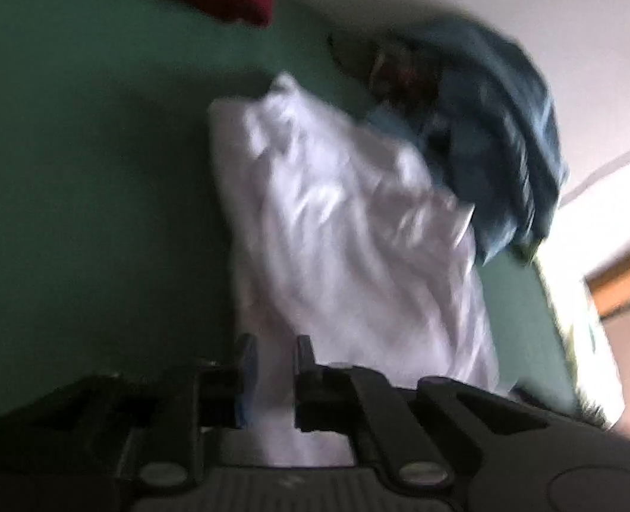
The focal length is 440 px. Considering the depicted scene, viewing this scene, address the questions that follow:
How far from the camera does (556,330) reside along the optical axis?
0.52 metres

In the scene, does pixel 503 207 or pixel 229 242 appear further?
pixel 503 207

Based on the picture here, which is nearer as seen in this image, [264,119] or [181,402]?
[181,402]

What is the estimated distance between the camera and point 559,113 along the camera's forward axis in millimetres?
729

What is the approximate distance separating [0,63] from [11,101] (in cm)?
3.2

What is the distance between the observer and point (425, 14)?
1.836ft

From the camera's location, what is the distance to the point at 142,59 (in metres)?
0.27

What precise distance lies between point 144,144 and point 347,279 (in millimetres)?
142

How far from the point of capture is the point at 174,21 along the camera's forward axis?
313 mm

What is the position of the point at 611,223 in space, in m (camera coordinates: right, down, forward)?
(0.857, -0.083, 1.065)

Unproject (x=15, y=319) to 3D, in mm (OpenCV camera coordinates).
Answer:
(-118, 26, 145)

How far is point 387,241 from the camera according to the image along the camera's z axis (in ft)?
1.03

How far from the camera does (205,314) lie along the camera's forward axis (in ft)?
0.69

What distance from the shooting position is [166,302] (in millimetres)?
197

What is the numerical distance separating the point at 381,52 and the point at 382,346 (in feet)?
1.38

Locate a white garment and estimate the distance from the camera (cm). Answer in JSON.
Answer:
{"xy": [341, 228], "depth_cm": 29.4}

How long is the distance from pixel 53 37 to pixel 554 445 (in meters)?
0.31

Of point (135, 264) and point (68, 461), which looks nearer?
point (68, 461)
